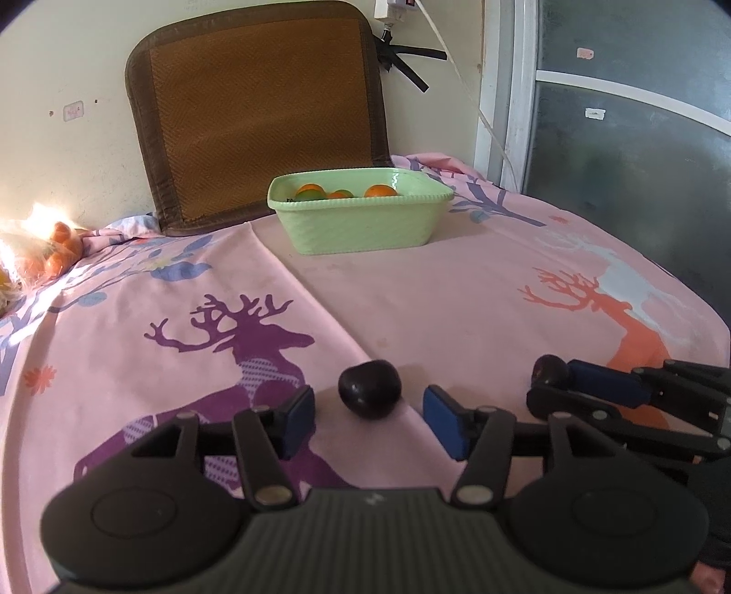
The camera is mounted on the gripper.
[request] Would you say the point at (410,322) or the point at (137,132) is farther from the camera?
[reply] the point at (137,132)
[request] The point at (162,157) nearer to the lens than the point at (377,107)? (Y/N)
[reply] Y
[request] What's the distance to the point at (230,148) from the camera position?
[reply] approximately 16.3 in
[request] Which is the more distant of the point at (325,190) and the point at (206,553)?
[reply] the point at (325,190)
